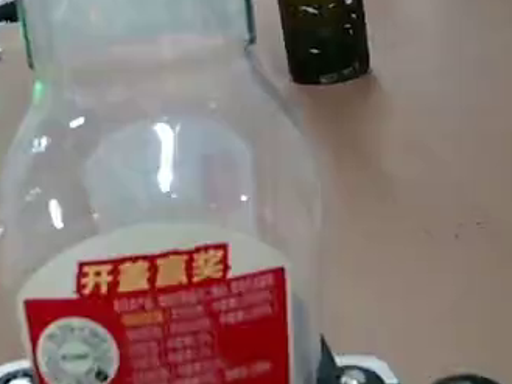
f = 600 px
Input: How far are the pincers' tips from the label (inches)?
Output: approx. 2.7 inches
